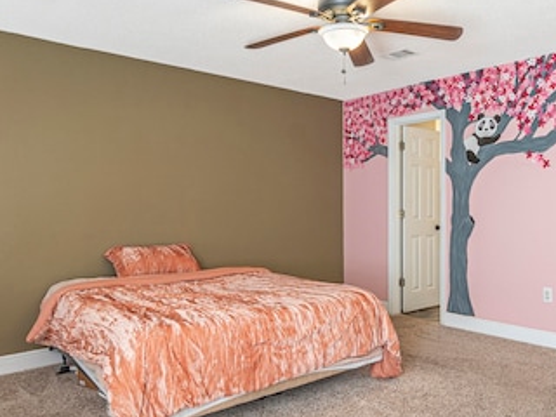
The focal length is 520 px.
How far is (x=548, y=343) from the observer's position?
387 centimetres

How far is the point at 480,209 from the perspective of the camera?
439 centimetres

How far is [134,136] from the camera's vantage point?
14.9 feet

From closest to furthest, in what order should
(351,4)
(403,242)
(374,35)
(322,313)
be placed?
(351,4) → (322,313) → (374,35) → (403,242)

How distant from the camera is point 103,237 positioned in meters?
4.41

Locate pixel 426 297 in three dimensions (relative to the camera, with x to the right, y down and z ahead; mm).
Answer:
(1651, 988, 5552)

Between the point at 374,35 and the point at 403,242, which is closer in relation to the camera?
the point at 374,35

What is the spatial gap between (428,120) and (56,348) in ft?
12.2

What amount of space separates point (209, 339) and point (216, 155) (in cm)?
252

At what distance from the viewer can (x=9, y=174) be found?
4071 millimetres

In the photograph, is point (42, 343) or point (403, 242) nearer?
point (42, 343)

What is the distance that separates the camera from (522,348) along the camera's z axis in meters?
3.86

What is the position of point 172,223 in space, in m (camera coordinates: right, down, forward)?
(-0.86, 0.13, 4.73)

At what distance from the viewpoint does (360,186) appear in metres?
5.62

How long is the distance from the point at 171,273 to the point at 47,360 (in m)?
1.03

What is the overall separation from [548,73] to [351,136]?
2.32 meters

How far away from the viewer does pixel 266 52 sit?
13.8ft

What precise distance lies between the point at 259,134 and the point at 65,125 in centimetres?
168

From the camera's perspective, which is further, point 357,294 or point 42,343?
point 42,343

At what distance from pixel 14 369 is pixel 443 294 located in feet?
11.3

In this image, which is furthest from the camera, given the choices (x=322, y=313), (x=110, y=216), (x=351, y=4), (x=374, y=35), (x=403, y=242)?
(x=403, y=242)

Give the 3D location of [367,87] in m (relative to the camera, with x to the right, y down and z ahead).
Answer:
(0.93, -1.23, 5.22)

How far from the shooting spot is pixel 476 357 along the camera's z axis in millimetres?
3715
